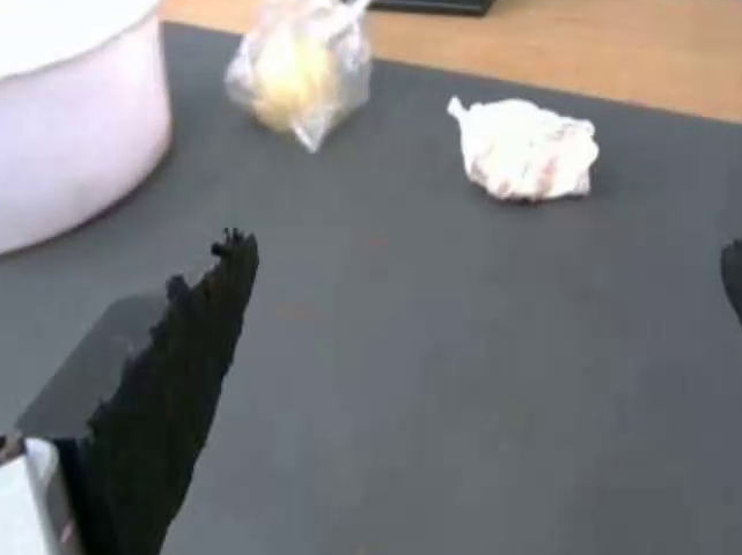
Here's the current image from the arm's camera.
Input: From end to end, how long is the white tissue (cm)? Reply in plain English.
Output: The estimated length of the white tissue is 8.9 centimeters.
